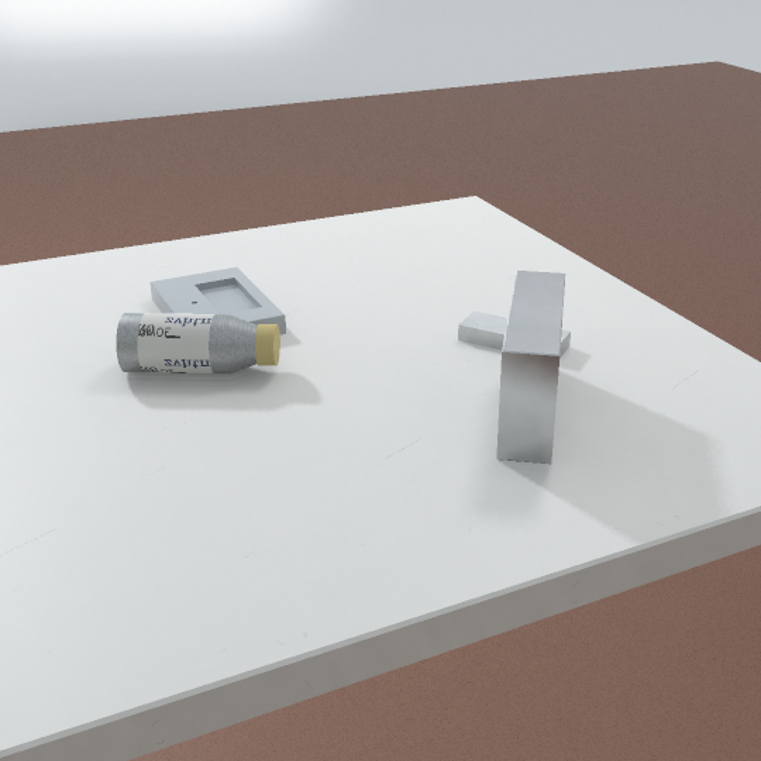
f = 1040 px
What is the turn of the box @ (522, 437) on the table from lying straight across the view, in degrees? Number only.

80

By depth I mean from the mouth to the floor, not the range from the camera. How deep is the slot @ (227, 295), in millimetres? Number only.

6

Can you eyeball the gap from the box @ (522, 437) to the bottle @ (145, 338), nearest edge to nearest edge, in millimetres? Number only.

165

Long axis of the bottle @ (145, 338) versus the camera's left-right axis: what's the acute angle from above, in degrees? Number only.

3

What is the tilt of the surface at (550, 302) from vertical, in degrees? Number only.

90

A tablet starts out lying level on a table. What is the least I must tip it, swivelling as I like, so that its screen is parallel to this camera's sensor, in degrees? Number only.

62

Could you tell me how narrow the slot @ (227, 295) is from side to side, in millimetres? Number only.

34

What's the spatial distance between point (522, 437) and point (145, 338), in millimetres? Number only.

276

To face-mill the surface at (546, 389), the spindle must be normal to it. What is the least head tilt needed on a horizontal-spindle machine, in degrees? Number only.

0

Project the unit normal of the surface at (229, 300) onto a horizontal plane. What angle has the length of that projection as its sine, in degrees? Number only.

0

